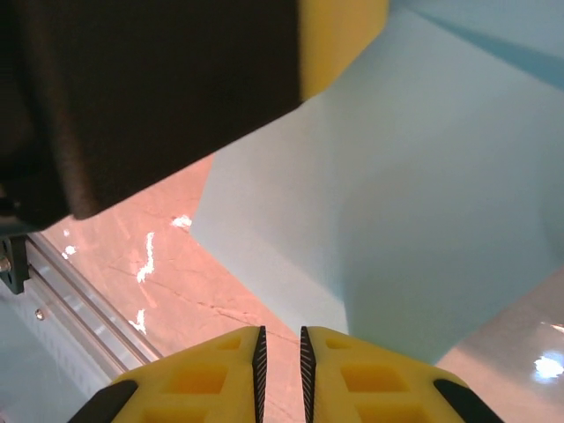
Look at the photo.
[request] Please report the distance between the lens and the spot at pixel (370, 170). In inches, please.
[reply] Roughly 3.7 inches.
[request] What's the distance from my viewpoint to the spot at pixel (128, 297)? In inches, please.
[reply] Estimated at 7.7 inches.
[request] Find the distance between the spot at pixel (143, 312) and the camera. In inches, please.
[reply] Close to 7.6 inches.
[request] Tell me if the spot at pixel (469, 25) is beyond 3.6 inches from the camera. Answer yes or no.
[reply] No
[request] What's the range from the camera to the spot at pixel (46, 48)? In inches, please.
[reply] It's about 1.4 inches away.
[request] Depth estimate for the spot at pixel (100, 351), please. In inches, please.
[reply] 9.8 inches from the camera.
[request] How far do you reckon the spot at pixel (100, 351) is from the spot at pixel (370, 170)? In inches, please.
[reply] About 9.6 inches.
